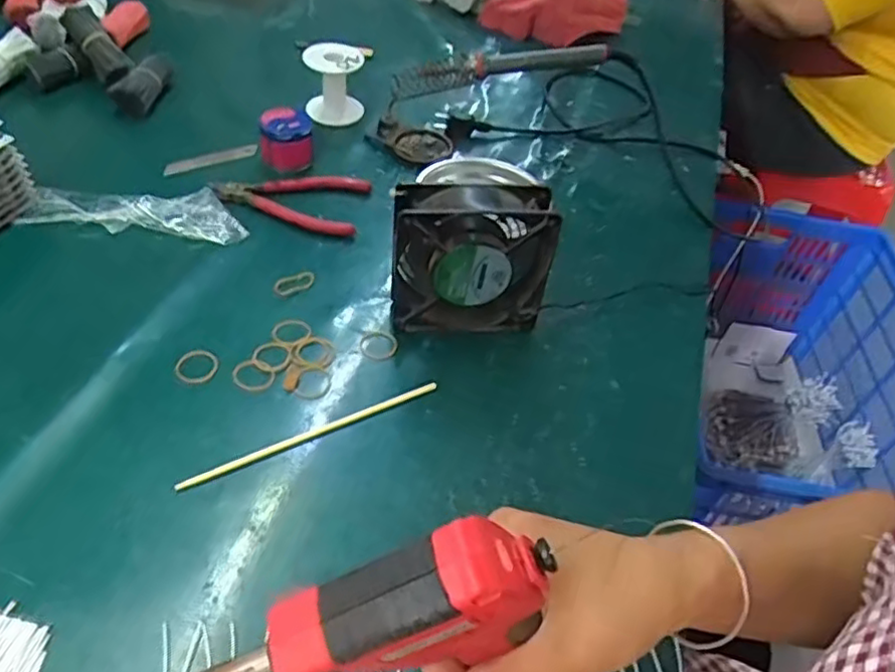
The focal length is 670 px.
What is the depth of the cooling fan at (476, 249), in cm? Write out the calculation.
Edges: (392, 257), (554, 257)
Physical size across the view ≈ 12.8 cm
Size in the image = 554 - 392 = 162 px
Distance = focal length * physical size / size in the image = 670 * 12.8 / 162 = 52.9 cm
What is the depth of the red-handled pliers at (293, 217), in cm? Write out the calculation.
Edges: (211, 187), (371, 190)
Physical size across the view ≈ 15.7 cm
Size in the image = sqrt((371 - 211)^2 + (190 - 187)^2) = 160 px
Distance = focal length * physical size / size in the image = 670 * 15.7 / 160 = 65.7 cm
